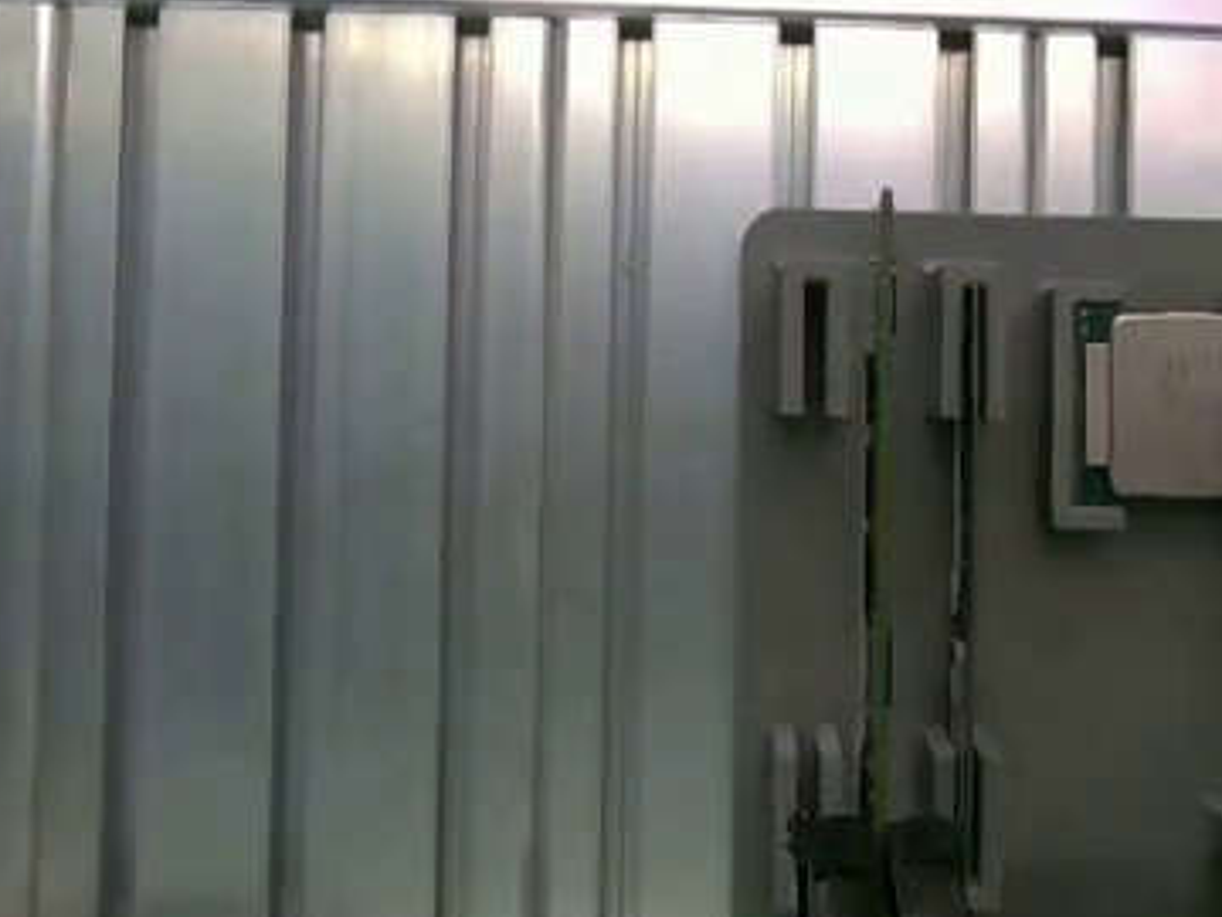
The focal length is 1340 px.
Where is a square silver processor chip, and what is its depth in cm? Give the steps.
Pixel: (1189, 375)
Edge pixels: (1191, 314), (1191, 497)
Size in the image = 497 - 314 = 183 px
Real size: about 4.3 cm
Depth = focal length * real size / size in the image = 1340 * 4.3 / 183 = 31.5 cm
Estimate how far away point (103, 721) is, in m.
0.317
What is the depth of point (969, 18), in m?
0.335
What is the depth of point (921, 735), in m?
0.316
